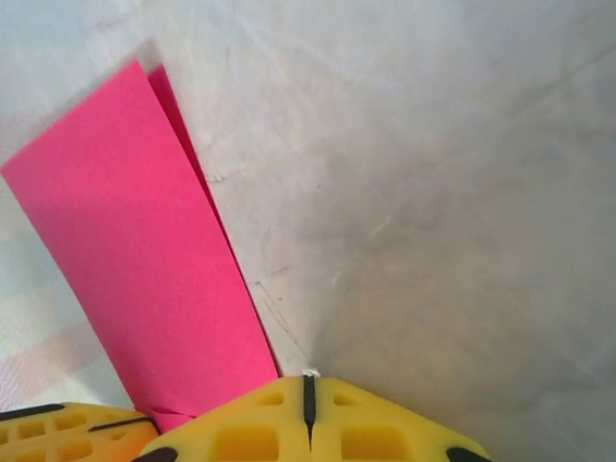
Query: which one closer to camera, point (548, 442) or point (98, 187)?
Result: Point (548, 442)
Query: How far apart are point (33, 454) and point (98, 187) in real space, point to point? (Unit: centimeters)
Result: 9.4 cm
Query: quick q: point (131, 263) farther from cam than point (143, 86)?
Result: Yes
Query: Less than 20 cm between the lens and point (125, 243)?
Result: Yes
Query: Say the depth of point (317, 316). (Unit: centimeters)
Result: 8.7 cm
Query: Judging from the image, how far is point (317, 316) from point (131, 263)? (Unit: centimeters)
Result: 6.7 cm
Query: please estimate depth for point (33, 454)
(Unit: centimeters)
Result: 13.7 cm
